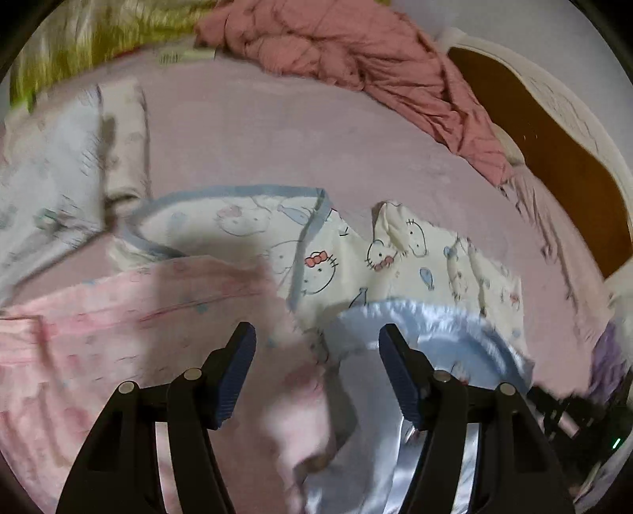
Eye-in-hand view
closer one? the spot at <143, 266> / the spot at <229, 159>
The spot at <143, 266>

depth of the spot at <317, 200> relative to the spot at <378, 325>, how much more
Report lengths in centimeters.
6.2 cm

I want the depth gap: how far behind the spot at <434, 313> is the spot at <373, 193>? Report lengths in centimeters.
8.3 cm

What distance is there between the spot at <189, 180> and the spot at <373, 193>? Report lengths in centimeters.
21.3 cm

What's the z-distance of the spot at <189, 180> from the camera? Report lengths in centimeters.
21.1 cm

